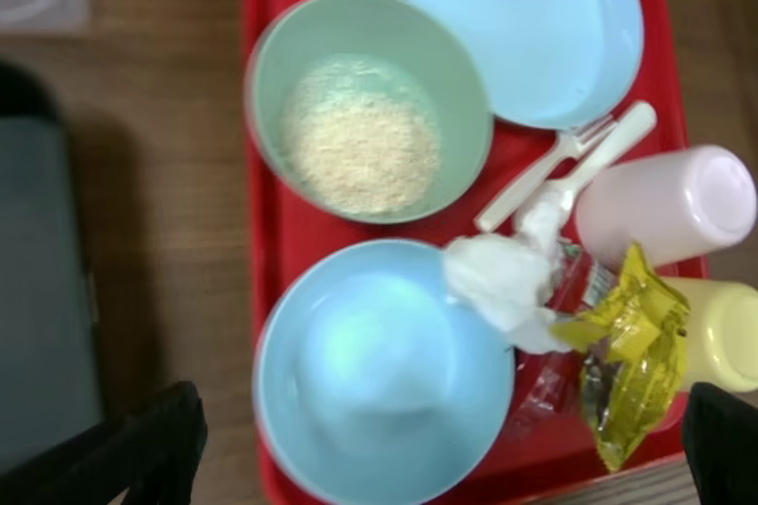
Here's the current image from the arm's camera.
In this shot, which object is farther from the gripper's fingertips, the white tissue or the red tray at (540, 466)?
A: the white tissue
B: the red tray
Answer: B
which direction does the yellow cup have to move sideways to be centered in the pic?
A: right
B: left
Answer: B
Does a forward move of 2 inches leave the gripper's fingertips short of the yellow cup?
A: No
B: Yes
Answer: B
Up or down in the image: which way must the yellow cup move to reach the red tray at (540, 466)?
A: down
B: up
Answer: A
